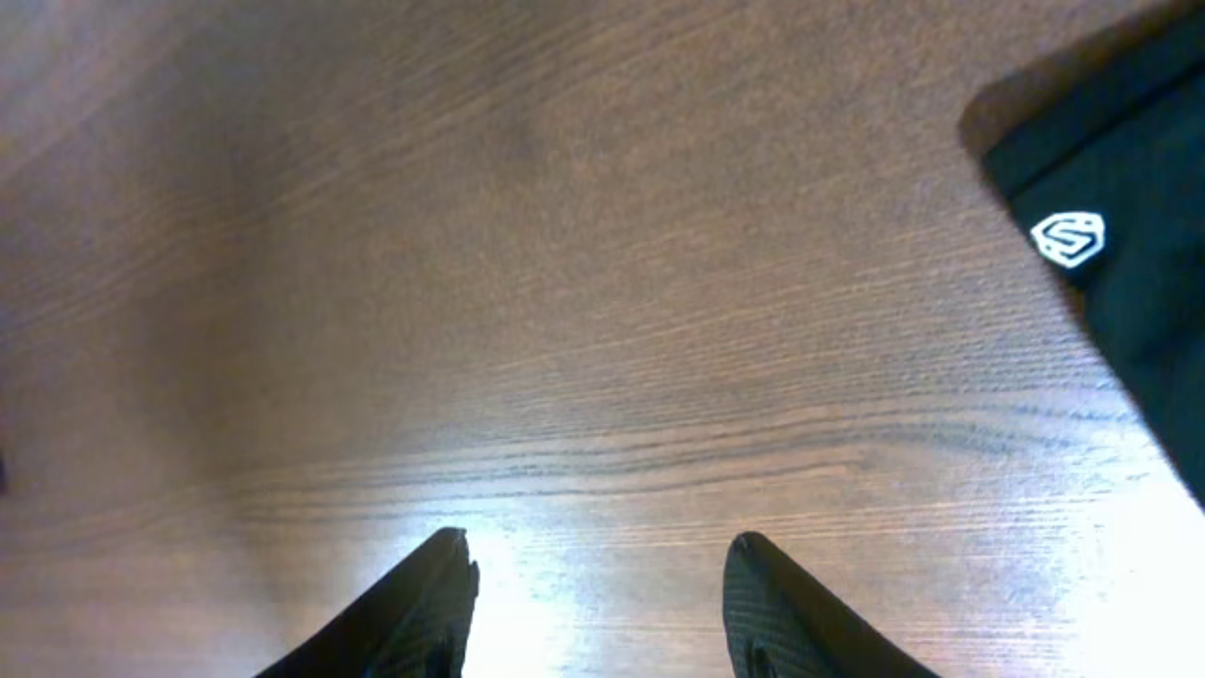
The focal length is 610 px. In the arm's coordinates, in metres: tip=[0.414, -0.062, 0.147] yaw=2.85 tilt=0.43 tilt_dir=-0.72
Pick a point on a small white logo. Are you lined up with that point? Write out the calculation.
Small white logo: pixel (1068, 234)
Spot straight below the gripper: (756, 335)
Error right in the image: about 0.090 m
Error up in the image: about 0.043 m
Image right, in the arm's axes = (cos(yaw), sin(yaw)) = (cos(2.85), sin(2.85)) = (-0.958, 0.287)
Image up, in the arm's axes = (-sin(yaw), cos(yaw)) = (-0.287, -0.958)
Move = error right * image right + error up * image up = 0.090 * (-0.958, 0.287) + 0.043 * (-0.287, -0.958) = (-0.099, -0.015) m
Target = tip + move = (0.414, -0.062) + (-0.099, -0.015) = (0.315, -0.077) m
Length of the move = sqrt((-0.099)^2 + (-0.015)^2) = 0.100 m
Lined up (within 0.02 m)? 0.100 >= 0.02, so no
